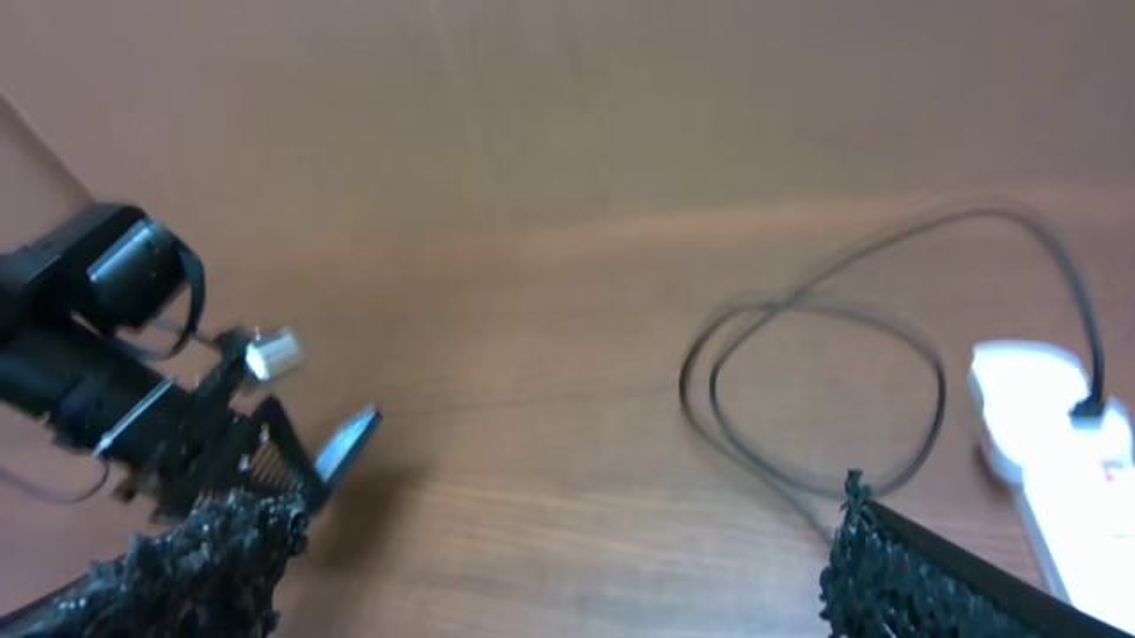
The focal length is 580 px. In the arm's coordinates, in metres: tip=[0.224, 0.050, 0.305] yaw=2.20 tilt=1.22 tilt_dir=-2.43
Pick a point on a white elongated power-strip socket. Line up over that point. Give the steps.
White elongated power-strip socket: pixel (1057, 458)
Spot straight below the gripper: below the picture
Gap right in the picture ≈ 0.235 m
Gap up in the picture ≈ 0.136 m
Picture right, in the arm's axes = (cos(yaw), sin(yaw)) = (cos(2.20), sin(2.20)) = (-0.589, 0.808)
Picture up, in the arm's axes = (-sin(yaw), cos(yaw)) = (-0.808, -0.589)
Move = gap right · picture right + gap up · picture up = 0.235 · (-0.589, 0.808) + 0.136 · (-0.808, -0.589) = (-0.248, 0.110) m
Target = tip + move = (0.224, 0.050) + (-0.248, 0.110) = (-0.024, 0.160) m
Length of the move = √((-0.248)² + 0.110²) = 0.271 m
Lined up before the move (within 0.02 m)? 0.271 ≥ 0.02, so no
